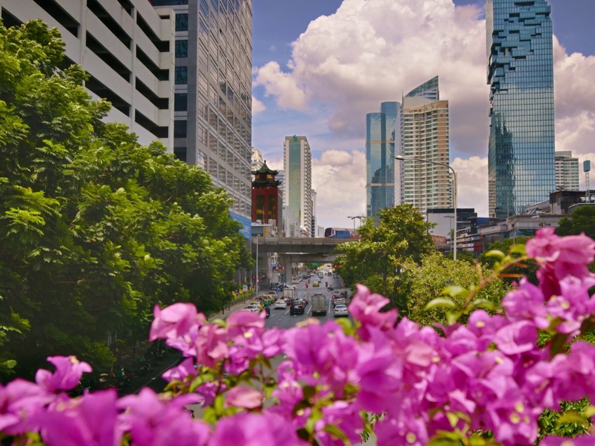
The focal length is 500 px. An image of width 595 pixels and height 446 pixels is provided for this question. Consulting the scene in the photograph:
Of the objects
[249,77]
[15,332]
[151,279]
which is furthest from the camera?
[249,77]

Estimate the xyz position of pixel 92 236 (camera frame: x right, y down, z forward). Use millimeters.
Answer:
(-5600, 364, 13702)

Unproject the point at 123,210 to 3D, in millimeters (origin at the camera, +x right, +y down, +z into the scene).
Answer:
(-5378, -392, 15432)

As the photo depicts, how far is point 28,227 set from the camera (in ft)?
33.8

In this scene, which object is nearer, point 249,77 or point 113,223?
point 113,223

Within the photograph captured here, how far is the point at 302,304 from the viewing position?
5216 centimetres

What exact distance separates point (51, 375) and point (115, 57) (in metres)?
37.1

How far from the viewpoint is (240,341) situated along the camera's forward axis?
1.71 metres

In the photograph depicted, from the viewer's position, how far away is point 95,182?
17.0m

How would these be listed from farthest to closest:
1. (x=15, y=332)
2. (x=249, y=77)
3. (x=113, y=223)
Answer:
(x=249, y=77) > (x=113, y=223) > (x=15, y=332)

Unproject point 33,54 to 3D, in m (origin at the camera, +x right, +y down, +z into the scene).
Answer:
(-7.41, -4.75, 14.12)

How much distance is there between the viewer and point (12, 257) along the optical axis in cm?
1287

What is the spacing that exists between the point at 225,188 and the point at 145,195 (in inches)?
1356

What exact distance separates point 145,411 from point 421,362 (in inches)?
31.2

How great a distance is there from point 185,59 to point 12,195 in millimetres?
41789

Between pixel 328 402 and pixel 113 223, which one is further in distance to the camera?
pixel 113 223

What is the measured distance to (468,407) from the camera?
1493 millimetres

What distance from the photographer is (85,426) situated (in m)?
1.11

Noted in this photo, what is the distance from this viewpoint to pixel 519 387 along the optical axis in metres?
1.57

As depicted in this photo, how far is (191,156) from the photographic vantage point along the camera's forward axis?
4789cm

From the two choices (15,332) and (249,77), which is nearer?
(15,332)

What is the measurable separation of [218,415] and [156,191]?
2476 centimetres

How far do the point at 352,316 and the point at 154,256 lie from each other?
19641 millimetres
